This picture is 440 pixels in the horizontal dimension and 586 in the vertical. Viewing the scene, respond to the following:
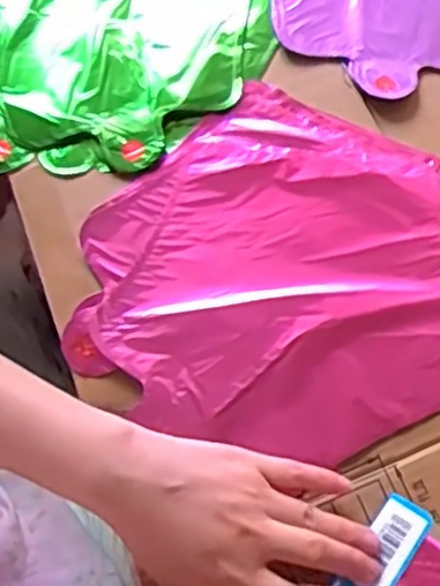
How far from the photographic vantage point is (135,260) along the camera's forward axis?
0.502 meters

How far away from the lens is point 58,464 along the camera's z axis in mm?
407

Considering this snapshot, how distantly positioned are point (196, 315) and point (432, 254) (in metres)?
0.158

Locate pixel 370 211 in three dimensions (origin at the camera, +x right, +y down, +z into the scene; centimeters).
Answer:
(10.0, -5.4, 50.7)

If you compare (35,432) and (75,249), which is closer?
(35,432)

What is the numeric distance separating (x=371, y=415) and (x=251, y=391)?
7.4 cm

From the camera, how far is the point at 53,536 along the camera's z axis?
58.1cm

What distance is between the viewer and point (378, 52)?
1.822ft

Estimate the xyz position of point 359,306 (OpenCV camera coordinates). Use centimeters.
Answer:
(8.8, 0.8, 48.2)

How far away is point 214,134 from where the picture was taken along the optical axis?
53.7cm

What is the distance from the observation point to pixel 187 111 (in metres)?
0.545

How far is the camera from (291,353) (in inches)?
18.56

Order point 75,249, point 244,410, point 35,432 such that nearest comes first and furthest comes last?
point 35,432 < point 244,410 < point 75,249

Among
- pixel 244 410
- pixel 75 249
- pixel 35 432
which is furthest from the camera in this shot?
pixel 75 249

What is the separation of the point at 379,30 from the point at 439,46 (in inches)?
1.82

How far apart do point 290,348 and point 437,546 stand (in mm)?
141

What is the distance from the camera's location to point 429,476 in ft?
1.466

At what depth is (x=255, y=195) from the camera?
51.6cm

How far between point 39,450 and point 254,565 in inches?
4.98

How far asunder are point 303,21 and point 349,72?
55 mm

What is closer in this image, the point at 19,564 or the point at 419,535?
the point at 419,535

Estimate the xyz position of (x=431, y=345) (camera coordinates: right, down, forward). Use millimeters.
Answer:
(132, 33, 472)
